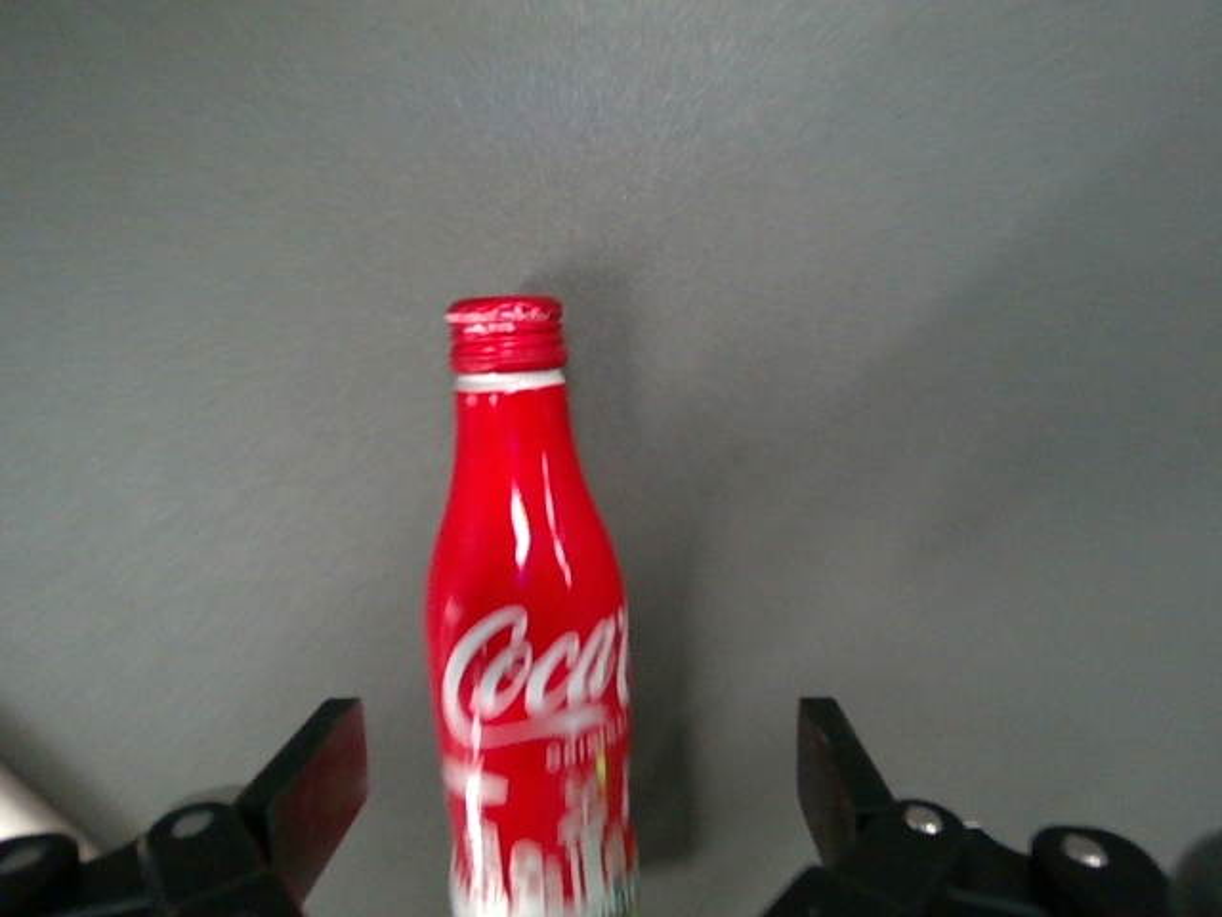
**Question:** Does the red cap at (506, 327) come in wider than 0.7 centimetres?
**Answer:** Yes.

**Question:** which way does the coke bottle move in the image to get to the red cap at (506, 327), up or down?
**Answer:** up

